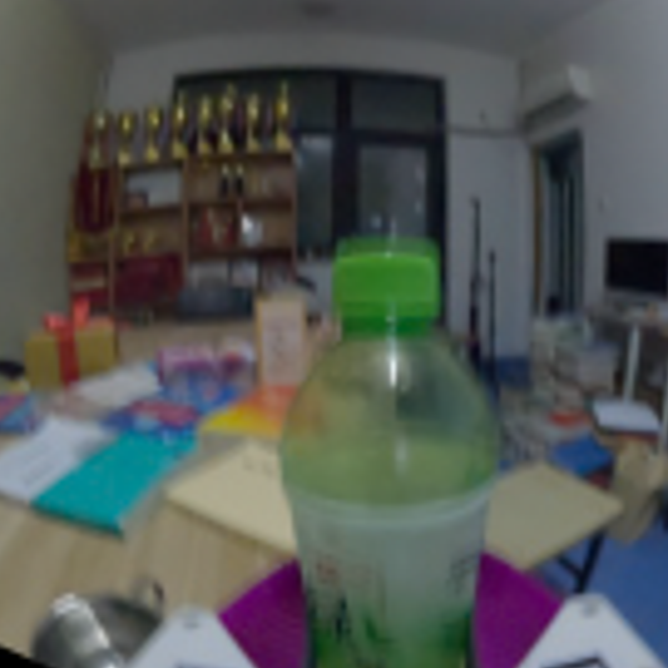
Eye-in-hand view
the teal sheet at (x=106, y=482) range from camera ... 38.3cm
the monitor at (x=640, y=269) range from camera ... 200.9cm
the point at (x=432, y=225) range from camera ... 335.6cm
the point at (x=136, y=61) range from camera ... 271.3cm
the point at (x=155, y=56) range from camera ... 273.6cm
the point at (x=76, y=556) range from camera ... 28.1cm
